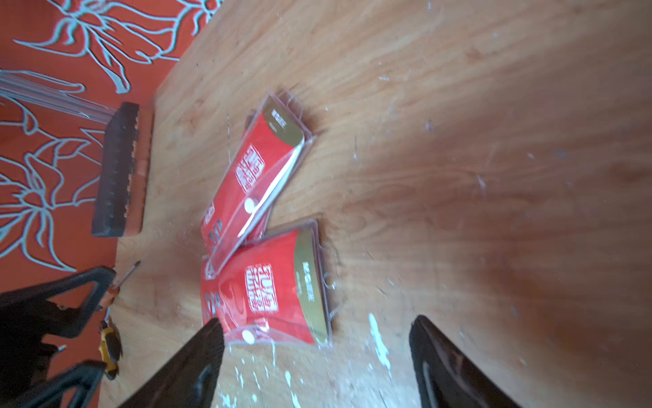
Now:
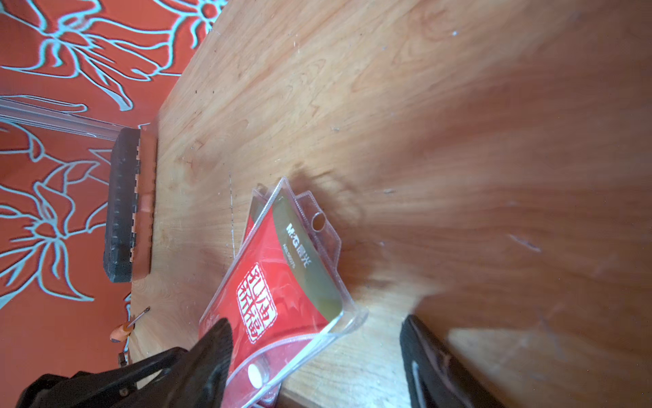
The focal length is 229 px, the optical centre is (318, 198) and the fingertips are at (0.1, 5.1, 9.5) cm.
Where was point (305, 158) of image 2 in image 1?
[283, 81]
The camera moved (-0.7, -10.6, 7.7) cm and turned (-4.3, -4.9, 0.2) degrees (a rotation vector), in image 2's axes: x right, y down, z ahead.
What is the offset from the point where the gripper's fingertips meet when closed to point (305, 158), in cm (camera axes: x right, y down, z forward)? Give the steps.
Same point in image 1: (283, 81)
Lens distortion: small, but non-square pixels can throw off triangulation
Estimated depth ≈ 15.3 cm
Right of the camera ≈ -0.9 cm
Down from the camera ≈ -2.5 cm
Offset = (right, down, depth) - fingertips = (-0.9, -2.5, 15.3) - (0.1, 5.1, 9.5) = (-1.0, -7.6, 5.8) cm
Between the fingers? no
